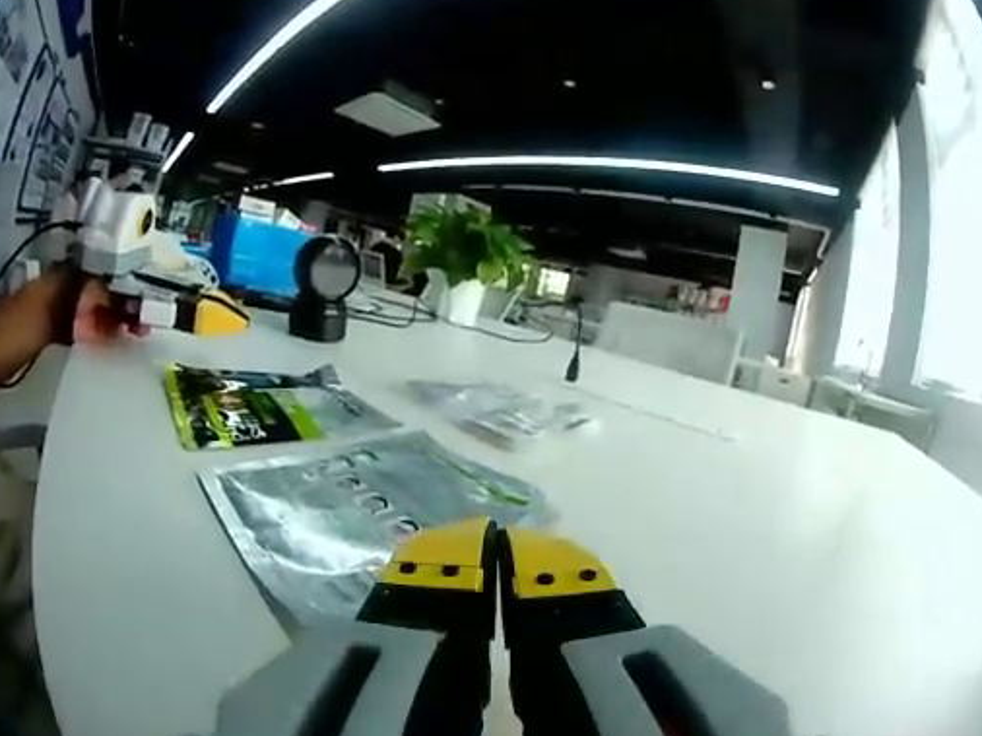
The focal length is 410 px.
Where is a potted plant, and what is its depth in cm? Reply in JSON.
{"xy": [470, 255], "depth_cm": 100.1}
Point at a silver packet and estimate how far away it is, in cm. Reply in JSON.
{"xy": [344, 500], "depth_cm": 16.8}
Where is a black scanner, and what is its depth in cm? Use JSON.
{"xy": [328, 292], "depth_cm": 48.8}
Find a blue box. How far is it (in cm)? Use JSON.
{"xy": [268, 257], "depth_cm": 72.4}
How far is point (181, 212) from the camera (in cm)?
435.0
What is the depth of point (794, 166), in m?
3.050
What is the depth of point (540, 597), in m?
0.070
